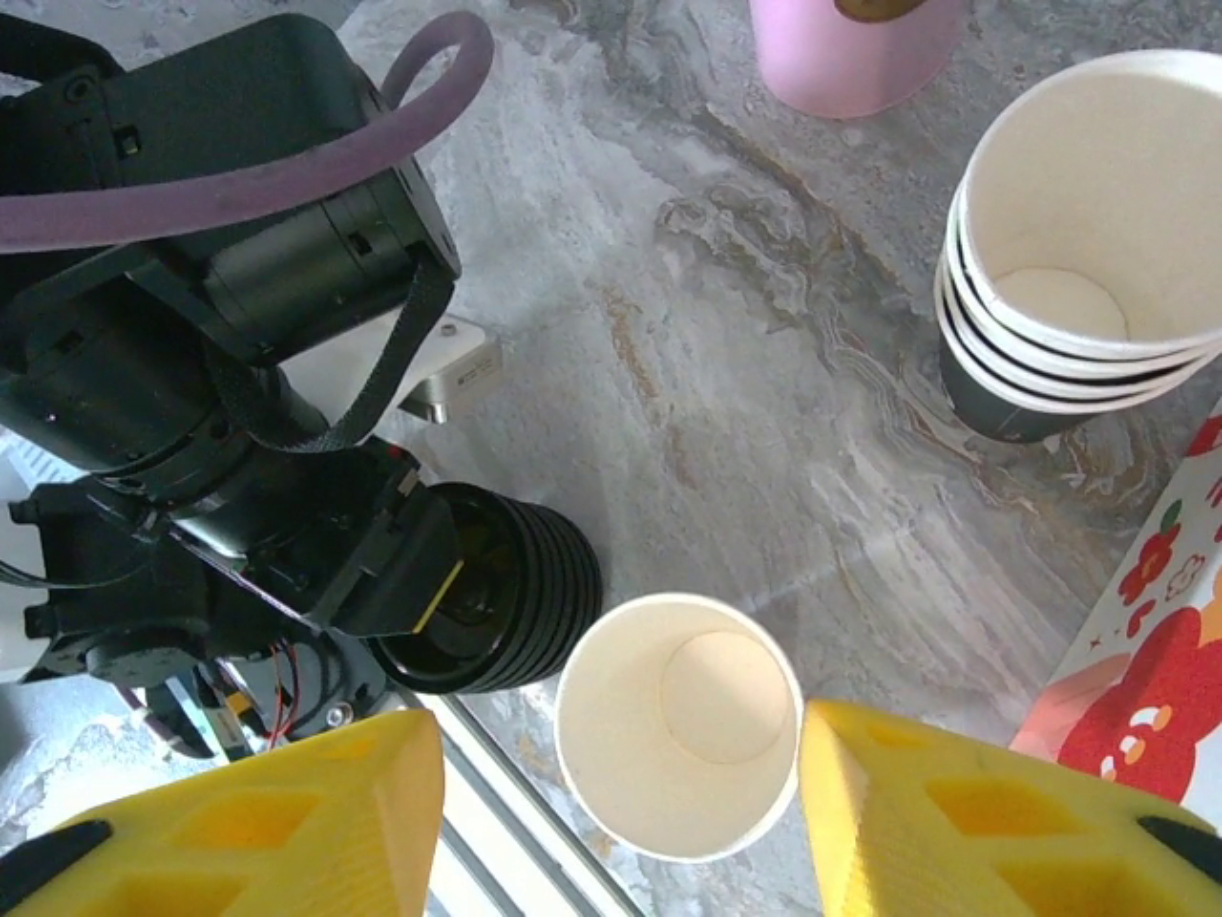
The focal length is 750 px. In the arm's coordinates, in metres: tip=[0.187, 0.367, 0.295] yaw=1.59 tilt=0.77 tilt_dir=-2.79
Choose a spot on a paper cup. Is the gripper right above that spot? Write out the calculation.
Paper cup: pixel (680, 696)
Where the gripper would land: (801, 685)
Gap right in the image ~ -0.057 m
Gap up in the image ~ -0.004 m
Image right, in the arm's axes = (cos(yaw), sin(yaw)) = (cos(1.59), sin(1.59)) = (-0.019, 1.000)
Image up, in the arm's axes = (-sin(yaw), cos(yaw)) = (-1.000, -0.019)
Move = gap right * image right + gap up * image up = -0.057 * (-0.019, 1.000) + (-0.004) * (-1.000, -0.019) = (0.005, -0.057) m
Target = tip + move = (0.187, 0.367) + (0.005, -0.057) = (0.192, 0.310) m
Distance to move = sqrt(0.005**2 + (-0.057)**2) = 0.057 m
Lined up (within 0.02 m)? 0.057 >= 0.02, so no
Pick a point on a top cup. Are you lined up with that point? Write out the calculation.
Top cup: pixel (1093, 182)
Where the gripper would land: (801, 685)
Gap right in the image ~ 0.119 m
Gap up in the image ~ 0.162 m
Image right, in the arm's axes = (cos(yaw), sin(yaw)) = (cos(1.59), sin(1.59)) = (-0.019, 1.000)
Image up, in the arm's axes = (-sin(yaw), cos(yaw)) = (-1.000, -0.019)
Move = gap right * image right + gap up * image up = 0.119 * (-0.019, 1.000) + 0.162 * (-1.000, -0.019) = (-0.164, 0.116) m
Target = tip + move = (0.187, 0.367) + (-0.164, 0.116) = (0.023, 0.483) m
Distance to move = sqrt((-0.164)**2 + 0.116**2) = 0.201 m
Lined up (within 0.02 m)? 0.201 >= 0.02, so no
